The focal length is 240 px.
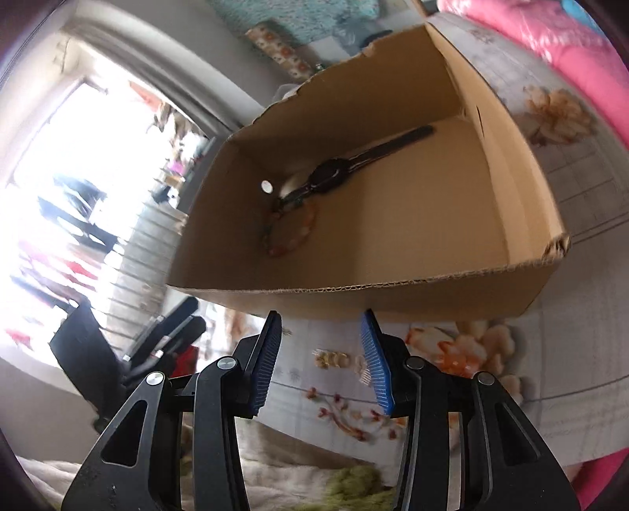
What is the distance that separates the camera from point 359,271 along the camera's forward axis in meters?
0.211

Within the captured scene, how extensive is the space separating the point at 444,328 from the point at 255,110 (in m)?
1.902

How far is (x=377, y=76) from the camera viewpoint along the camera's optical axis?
0.181 m

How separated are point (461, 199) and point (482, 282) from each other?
0.143 meters

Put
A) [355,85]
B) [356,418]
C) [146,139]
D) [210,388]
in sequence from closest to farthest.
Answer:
[210,388], [356,418], [355,85], [146,139]

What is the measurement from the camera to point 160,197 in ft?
5.381

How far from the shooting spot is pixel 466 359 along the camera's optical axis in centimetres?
12.8

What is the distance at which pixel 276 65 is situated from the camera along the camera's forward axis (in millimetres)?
1522

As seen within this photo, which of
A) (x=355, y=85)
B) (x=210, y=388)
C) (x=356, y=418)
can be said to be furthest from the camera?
(x=355, y=85)

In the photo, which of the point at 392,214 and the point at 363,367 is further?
the point at 392,214

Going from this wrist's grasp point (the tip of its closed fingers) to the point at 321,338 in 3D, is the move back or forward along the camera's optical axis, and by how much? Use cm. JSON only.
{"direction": "forward", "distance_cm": 8.2}

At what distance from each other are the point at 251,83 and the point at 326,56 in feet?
2.176

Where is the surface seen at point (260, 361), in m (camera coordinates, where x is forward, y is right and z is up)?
(0.080, -0.022, -0.037)

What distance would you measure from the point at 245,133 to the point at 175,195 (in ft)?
4.621

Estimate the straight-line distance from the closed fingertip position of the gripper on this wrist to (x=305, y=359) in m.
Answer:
0.103

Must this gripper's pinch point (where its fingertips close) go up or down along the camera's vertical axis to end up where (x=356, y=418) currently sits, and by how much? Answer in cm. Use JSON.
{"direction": "down", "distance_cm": 9.0}

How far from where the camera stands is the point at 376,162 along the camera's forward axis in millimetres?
246

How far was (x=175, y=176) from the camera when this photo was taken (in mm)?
1429

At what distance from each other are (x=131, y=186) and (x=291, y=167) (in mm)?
2447

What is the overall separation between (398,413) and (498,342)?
0.107m

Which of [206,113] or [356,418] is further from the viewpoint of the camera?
[206,113]

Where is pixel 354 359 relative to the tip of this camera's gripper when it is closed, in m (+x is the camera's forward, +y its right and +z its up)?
(0.054, 0.026, -0.045)

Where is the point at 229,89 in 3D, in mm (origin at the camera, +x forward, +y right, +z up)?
(1343, -666, 1220)

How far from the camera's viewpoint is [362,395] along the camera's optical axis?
16.5 centimetres

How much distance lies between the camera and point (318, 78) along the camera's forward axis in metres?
0.195

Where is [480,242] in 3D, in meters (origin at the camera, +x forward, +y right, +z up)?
(0.149, 0.116, 0.012)

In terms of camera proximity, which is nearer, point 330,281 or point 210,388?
point 210,388
